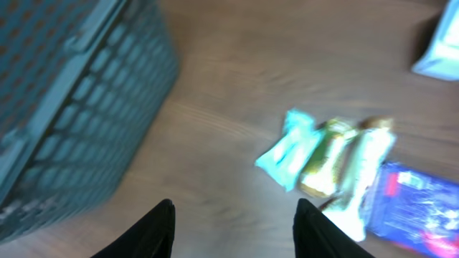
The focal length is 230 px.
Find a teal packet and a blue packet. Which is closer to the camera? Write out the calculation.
Teal packet: at (282, 161), depth ≈ 41.8 cm
Blue packet: at (412, 201), depth ≈ 35.4 cm
Comparison: 35.4 < 41.8
Closer: blue packet
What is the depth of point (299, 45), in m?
0.493
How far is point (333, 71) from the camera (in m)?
0.474
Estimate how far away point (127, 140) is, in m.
0.396
